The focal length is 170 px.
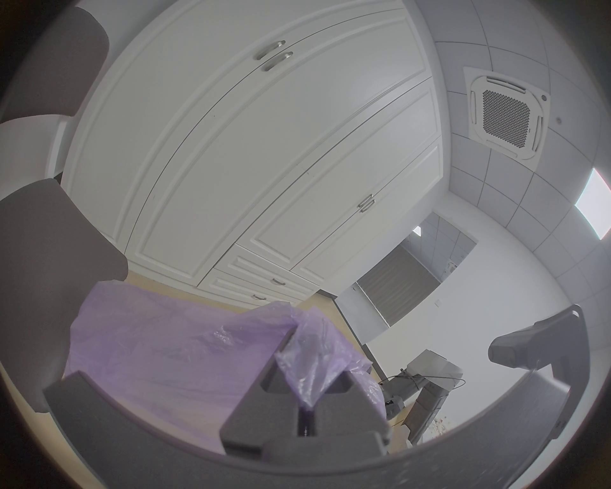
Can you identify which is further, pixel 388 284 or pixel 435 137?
pixel 388 284

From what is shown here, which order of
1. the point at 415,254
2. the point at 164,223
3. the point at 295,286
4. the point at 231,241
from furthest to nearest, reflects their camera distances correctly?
the point at 415,254, the point at 295,286, the point at 231,241, the point at 164,223

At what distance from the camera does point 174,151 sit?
0.393 meters

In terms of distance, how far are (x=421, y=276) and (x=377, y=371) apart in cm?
508.1

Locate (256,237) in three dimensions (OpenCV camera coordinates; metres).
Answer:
(-0.227, -0.031, 0.747)

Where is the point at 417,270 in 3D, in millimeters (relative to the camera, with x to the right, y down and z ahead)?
(4419, 995, 5653)

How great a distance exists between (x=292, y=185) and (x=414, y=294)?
6687mm

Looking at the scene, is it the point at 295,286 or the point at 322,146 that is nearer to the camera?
the point at 322,146

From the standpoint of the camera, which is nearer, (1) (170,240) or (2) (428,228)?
(1) (170,240)

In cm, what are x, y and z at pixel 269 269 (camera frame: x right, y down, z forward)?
(-20.0, 13.6, 90.6)

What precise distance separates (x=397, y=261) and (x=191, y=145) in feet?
23.676

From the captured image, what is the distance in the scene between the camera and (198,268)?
28.11 inches

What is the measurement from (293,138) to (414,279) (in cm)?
686.0

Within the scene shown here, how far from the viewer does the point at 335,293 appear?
8.873 feet

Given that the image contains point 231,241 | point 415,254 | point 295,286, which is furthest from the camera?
point 415,254

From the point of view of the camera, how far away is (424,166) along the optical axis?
873 mm

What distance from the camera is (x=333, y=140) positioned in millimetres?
585

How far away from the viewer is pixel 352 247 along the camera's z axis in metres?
1.114

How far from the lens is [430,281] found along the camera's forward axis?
523.9 centimetres

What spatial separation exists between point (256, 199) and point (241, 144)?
21.9 centimetres

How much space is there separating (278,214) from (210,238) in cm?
31.7

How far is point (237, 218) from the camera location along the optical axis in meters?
0.645

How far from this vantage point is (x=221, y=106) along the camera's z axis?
0.373m
